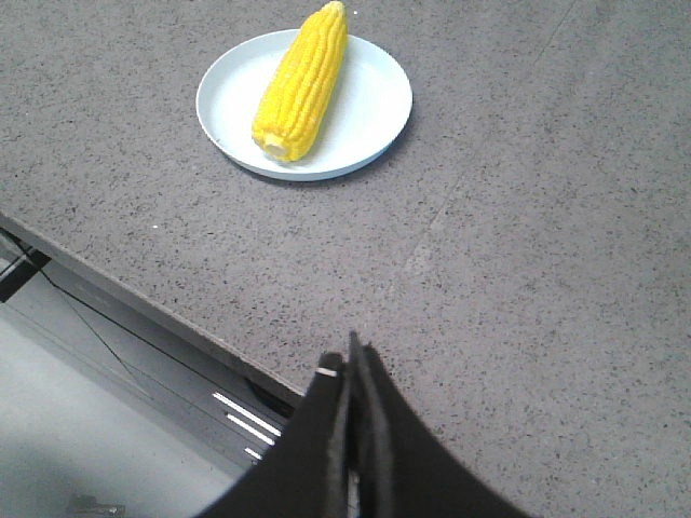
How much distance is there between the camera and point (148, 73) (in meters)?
0.500

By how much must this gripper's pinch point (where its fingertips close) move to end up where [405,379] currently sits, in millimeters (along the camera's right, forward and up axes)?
(37, 218, -52)

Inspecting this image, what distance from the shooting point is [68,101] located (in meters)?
0.478

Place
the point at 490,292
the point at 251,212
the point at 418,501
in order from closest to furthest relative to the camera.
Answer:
the point at 418,501 < the point at 490,292 < the point at 251,212

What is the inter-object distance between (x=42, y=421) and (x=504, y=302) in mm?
1136

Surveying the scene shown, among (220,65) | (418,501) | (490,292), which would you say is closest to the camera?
(418,501)

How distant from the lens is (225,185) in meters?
0.424

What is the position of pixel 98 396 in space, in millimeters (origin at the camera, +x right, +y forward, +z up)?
(-534, 1177, -330)

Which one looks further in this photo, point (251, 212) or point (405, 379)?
point (251, 212)

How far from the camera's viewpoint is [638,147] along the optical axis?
45.1 centimetres

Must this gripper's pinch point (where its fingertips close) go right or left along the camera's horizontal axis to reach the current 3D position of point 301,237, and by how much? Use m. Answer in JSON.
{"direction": "left", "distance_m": 0.033}

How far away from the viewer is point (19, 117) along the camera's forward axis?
467 mm

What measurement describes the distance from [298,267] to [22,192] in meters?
0.228

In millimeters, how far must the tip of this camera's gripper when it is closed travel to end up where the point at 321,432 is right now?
37

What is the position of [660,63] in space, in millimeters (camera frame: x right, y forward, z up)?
(306, 515, 176)

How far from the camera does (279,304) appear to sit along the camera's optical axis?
363 mm

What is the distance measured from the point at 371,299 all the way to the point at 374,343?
0.107ft

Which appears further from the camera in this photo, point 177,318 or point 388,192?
point 388,192

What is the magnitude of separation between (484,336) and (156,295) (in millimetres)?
223

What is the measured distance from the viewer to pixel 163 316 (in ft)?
1.208

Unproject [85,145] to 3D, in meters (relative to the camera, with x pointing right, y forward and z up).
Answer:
(-0.214, 0.448, 0.085)

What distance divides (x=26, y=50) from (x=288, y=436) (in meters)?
0.573

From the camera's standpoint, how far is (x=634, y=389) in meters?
0.332

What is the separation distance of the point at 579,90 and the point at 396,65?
0.170m

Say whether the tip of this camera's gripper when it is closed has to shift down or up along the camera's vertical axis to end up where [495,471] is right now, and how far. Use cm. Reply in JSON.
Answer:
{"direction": "down", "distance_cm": 9.6}

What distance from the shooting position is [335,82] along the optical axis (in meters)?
0.490
